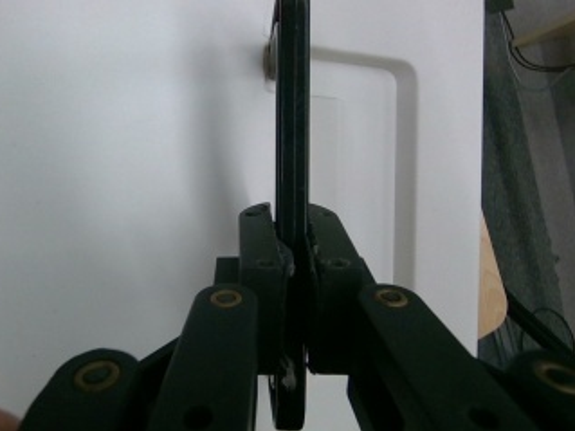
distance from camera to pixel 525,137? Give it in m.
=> ~1.35 m
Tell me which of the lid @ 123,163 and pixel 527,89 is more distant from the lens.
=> pixel 527,89
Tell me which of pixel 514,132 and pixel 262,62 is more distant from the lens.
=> pixel 514,132
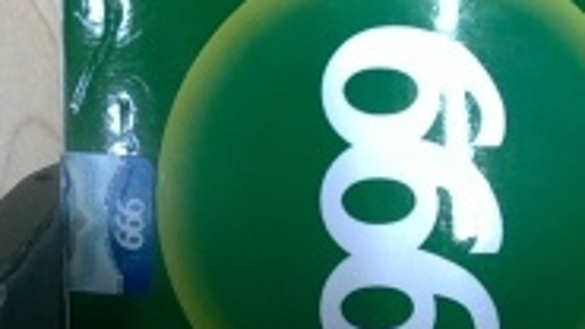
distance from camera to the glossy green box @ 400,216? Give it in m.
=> ~0.06 m
